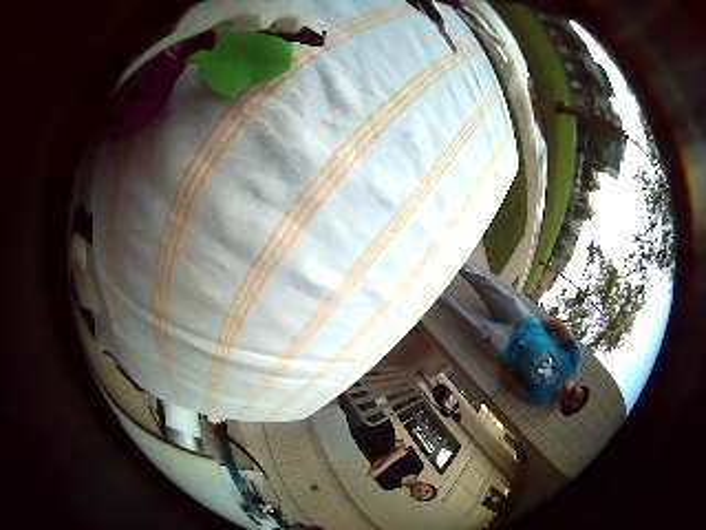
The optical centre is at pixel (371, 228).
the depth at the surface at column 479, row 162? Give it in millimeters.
Looks like 151 mm.
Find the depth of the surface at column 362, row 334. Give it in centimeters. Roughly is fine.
It's about 18 cm away.
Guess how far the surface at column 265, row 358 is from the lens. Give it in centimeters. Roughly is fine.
Maybe 13 cm.
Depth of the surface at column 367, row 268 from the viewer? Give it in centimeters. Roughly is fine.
That's 14 cm.
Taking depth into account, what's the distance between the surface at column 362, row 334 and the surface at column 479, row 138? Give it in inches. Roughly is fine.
Approximately 10 in.
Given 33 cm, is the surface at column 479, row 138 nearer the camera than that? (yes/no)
Yes
